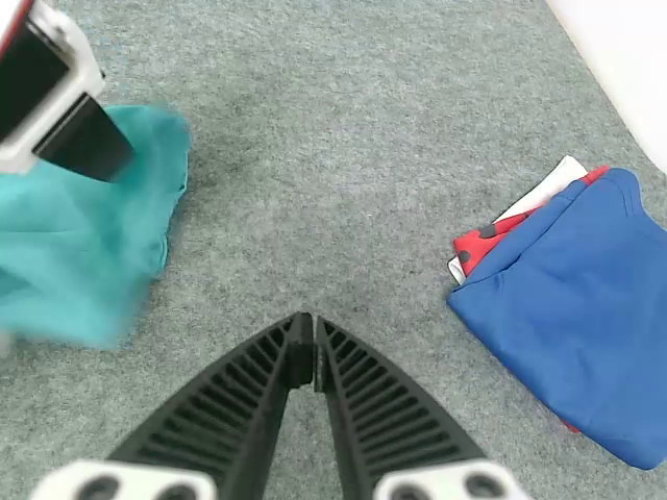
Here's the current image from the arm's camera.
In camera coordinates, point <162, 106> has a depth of three hundred forty millimetres.
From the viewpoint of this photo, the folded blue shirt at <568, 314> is three hundred one millimetres away.
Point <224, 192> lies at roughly three hundred twenty millimetres from the camera.
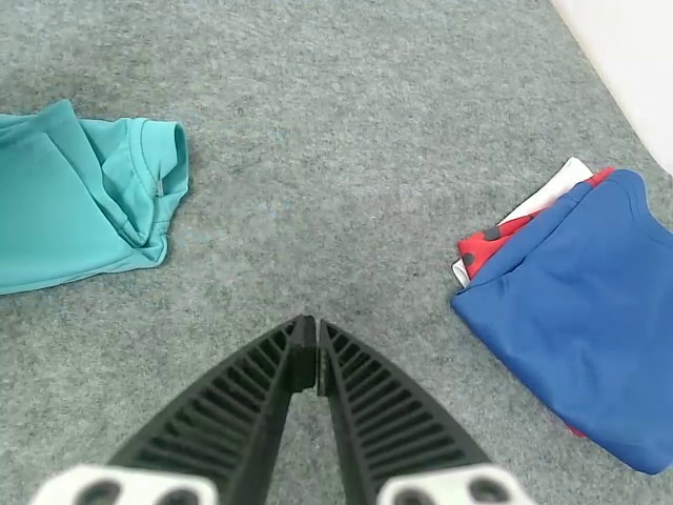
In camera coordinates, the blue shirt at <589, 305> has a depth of three hundred nine millimetres.
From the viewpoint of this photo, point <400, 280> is three hundred twenty-six millimetres away.
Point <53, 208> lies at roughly two hundred sixty-eight millimetres from the camera.
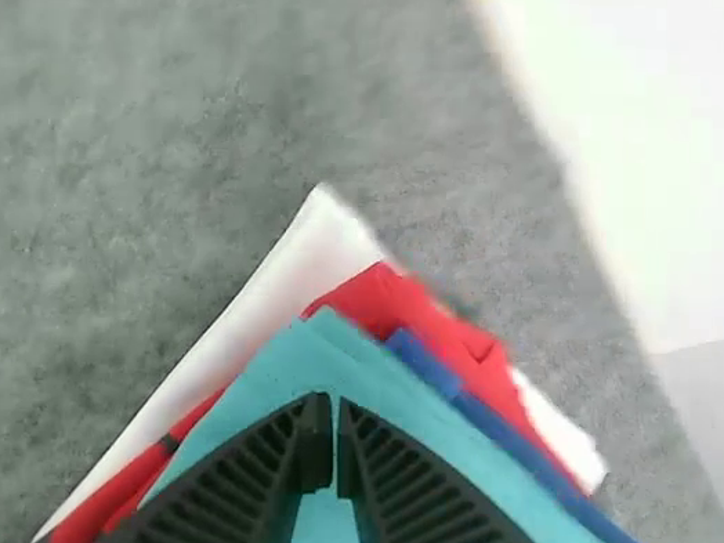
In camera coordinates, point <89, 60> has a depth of two hundred seven millimetres.
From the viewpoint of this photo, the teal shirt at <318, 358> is one hundred fifty-five millimetres away.
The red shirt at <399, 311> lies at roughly one hundred seventy-four millimetres from the camera.
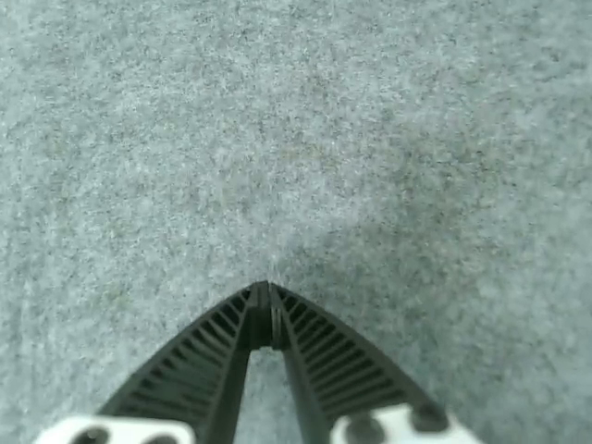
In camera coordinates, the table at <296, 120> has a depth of one hundred eighty-nine millimetres.
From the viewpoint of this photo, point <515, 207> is one hundred sixty-five millimetres away.
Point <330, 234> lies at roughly one hundred sixty-eight millimetres from the camera.
